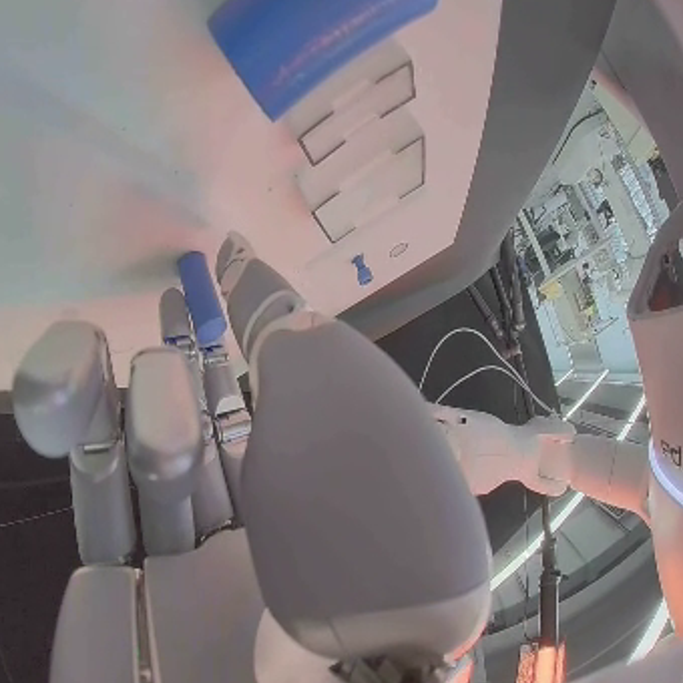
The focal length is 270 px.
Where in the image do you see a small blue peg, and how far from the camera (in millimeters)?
[197,298], 117 millimeters

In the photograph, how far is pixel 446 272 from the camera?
471 millimetres

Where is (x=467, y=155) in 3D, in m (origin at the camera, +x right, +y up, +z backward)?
(0.102, 0.115, -0.187)

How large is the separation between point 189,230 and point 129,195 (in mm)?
39

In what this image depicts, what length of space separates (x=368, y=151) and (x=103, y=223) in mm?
128

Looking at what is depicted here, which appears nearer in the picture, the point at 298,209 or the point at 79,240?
the point at 79,240

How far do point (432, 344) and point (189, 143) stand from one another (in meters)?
0.770

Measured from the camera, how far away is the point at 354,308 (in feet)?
1.290

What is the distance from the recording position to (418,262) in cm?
34.2

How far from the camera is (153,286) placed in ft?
0.456

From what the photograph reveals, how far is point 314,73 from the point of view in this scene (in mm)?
59

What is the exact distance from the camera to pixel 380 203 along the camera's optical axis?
0.157 m

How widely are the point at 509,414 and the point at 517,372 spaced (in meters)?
0.102

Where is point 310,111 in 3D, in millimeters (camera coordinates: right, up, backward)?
(-10, 78, -99)

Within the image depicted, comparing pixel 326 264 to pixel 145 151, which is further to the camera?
pixel 326 264

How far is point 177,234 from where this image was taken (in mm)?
120

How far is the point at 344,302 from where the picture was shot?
0.343 m

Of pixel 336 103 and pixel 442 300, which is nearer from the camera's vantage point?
pixel 336 103

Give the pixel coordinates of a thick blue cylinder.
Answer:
(324, 3)
